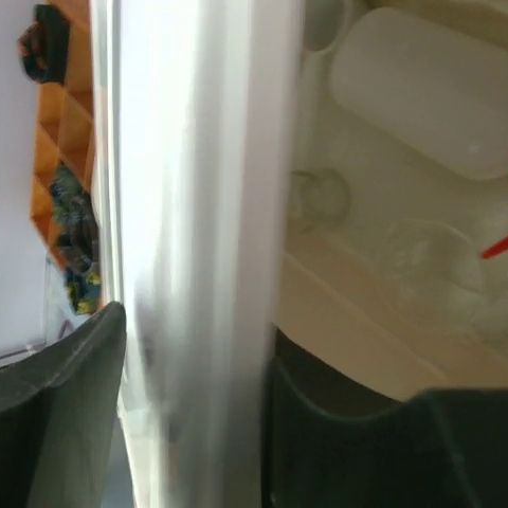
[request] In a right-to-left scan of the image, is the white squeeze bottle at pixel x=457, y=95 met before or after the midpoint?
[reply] before
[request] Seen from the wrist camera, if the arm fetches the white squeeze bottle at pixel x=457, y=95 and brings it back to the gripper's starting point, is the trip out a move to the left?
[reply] no
